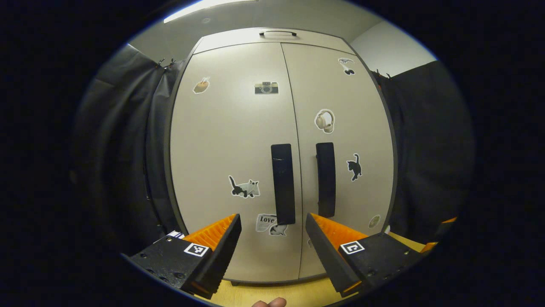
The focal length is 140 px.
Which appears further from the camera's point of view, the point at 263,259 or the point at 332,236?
the point at 263,259

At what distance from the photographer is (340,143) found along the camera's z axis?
22.9cm

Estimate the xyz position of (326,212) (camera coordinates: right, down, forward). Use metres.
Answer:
(0.090, 0.105, 0.193)

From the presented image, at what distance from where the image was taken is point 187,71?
213 millimetres

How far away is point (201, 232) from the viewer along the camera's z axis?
0.090 meters

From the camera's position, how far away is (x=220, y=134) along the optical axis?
21.3 cm

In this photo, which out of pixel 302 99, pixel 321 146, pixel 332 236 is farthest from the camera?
pixel 302 99

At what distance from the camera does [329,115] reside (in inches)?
9.08

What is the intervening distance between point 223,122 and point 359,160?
0.883 ft

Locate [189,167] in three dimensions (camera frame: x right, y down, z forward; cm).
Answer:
(-14.4, 2.3, 20.6)

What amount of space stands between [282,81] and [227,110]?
0.123m

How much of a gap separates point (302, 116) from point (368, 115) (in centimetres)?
16.8

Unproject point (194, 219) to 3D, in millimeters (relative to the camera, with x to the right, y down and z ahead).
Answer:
(-145, 137, 200)

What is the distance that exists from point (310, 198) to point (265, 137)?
0.140 metres

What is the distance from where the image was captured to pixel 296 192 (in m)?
0.217

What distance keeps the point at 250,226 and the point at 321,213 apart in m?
0.124

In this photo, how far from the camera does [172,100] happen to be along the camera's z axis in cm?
20.7

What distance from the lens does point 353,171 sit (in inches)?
8.99

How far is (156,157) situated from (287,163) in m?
0.638

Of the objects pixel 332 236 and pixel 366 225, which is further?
pixel 366 225

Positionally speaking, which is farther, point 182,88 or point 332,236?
point 182,88

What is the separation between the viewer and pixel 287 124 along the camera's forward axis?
0.730ft

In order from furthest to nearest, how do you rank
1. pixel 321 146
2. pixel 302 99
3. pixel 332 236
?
pixel 302 99 → pixel 321 146 → pixel 332 236
